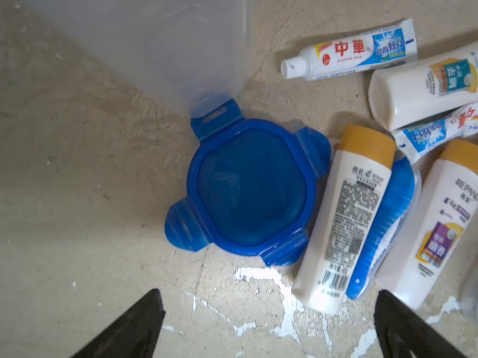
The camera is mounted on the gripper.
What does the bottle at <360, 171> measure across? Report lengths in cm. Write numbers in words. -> Four centimetres.
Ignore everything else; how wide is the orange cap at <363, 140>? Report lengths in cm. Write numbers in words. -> Two centimetres.
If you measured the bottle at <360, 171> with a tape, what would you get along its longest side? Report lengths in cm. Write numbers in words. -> Twelve centimetres.
